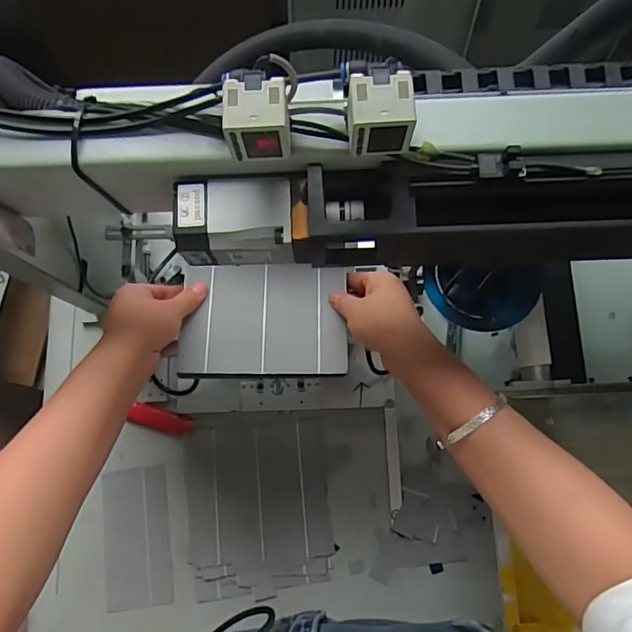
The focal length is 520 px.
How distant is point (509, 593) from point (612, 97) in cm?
43.8

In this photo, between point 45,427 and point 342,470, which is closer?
point 45,427

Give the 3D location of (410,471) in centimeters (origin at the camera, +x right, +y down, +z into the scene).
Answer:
(11.4, 18.8, 63.2)

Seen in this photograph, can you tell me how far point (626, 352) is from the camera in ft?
2.188

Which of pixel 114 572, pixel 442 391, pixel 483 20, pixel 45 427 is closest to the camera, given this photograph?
pixel 45 427

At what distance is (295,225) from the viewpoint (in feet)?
0.967

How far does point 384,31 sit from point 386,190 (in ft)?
1.992

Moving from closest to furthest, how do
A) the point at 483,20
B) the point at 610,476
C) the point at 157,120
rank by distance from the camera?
1. the point at 157,120
2. the point at 610,476
3. the point at 483,20

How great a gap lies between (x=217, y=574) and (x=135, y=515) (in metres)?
0.120

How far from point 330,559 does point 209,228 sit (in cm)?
47.0

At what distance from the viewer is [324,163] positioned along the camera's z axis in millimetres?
296

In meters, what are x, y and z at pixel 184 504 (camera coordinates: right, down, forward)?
(-0.159, 0.227, 0.630)

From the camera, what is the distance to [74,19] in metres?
1.252

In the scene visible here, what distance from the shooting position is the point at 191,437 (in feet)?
2.098

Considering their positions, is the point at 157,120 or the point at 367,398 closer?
the point at 157,120

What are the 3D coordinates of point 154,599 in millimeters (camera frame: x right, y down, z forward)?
(-189, 331, 611)

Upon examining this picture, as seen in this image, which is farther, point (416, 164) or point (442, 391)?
point (442, 391)

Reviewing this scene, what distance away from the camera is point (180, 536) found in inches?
24.55

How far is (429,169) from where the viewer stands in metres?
0.289

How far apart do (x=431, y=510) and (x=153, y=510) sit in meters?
0.333

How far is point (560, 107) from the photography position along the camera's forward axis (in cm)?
30.2

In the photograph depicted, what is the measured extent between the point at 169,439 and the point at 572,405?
1.504ft

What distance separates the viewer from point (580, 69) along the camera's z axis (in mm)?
490
